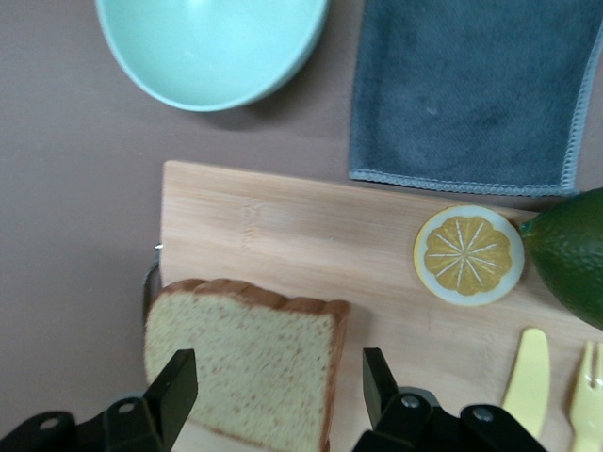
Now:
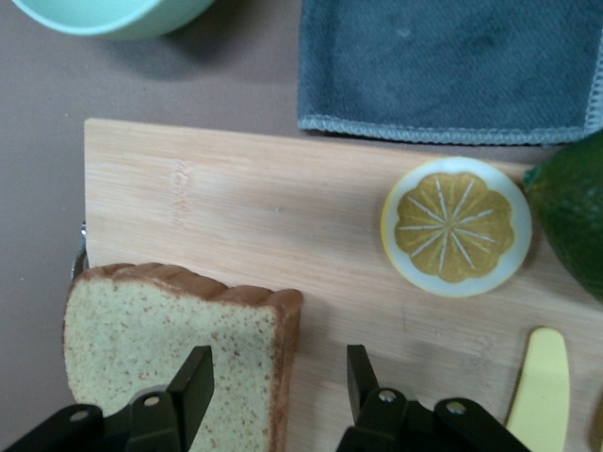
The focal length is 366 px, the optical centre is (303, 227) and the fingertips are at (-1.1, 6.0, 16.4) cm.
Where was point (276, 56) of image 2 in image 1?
[330, 118]
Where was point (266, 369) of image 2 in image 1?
[323, 362]
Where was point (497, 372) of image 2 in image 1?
[497, 360]
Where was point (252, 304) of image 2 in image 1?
[315, 312]
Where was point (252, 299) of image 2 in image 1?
[313, 309]
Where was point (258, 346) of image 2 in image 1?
[318, 345]
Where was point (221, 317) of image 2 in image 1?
[288, 323]
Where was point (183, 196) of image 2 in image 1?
[251, 226]
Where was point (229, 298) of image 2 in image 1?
[295, 307]
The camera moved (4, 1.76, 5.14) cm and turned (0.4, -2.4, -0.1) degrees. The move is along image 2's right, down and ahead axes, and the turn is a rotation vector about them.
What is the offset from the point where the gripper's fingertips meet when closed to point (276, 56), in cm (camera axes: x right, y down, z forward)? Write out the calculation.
Same point in image 1: (330, 118)
Lens distortion: small
With the camera's turn undone = (330, 118) rotated by (-0.4, 2.4, 0.1) degrees = (346, 120)
Shift in x = 346 - 276 = 70 px
Pixels from centre = 346 - 303 = 43 px
Depth = (focal length * move right - pixels from centre * move ahead) / shift = (366 * 4 - 43 * 5.14) / 70 = (1464 - 221.02) / 70 = 1242.98 / 70 = 17.8 cm
Right of the camera = (x - centre x) * depth / focal length = (276 - 303) * 17.8 / 366 = -1.3 cm
Down from the camera = (y - centre y) * depth / focal length = (56 - 227) * 17.8 / 366 = -8.3 cm
From the fingertips = (right, down, depth) - fingertips = (-1.3, -8.3, 17.8) - (-1.1, 6.0, 16.4) = (-0.2, -14.3, 1.4) cm
Between the fingers? no
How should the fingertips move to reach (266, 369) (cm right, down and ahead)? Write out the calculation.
Same point in image 1: (323, 362)
Lens distortion: small
With the camera's turn undone = (323, 362) rotated by (-0.4, 2.4, 0.1) degrees = (338, 365)
Shift in x = 338 - 266 = 72 px
Pixels from centre = 338 - 303 = 35 px
Depth = (focal length * move right - pixels from centre * move ahead) / shift = (366 * 4 - 35 * 5.14) / 72 = (1464 - 179.9) / 72 = 1284.1 / 72 = 17.8 cm
Right of the camera = (x - centre x) * depth / focal length = (266 - 303) * 17.8 / 366 = -1.8 cm
Down from the camera = (y - centre y) * depth / focal length = (369 - 227) * 17.8 / 366 = 6.9 cm
From the fingertips = (right, down, depth) - fingertips = (-1.8, 6.9, 17.8) - (-1.1, 6.0, 16.4) = (-0.7, 0.9, 1.4) cm
Between the fingers? maybe
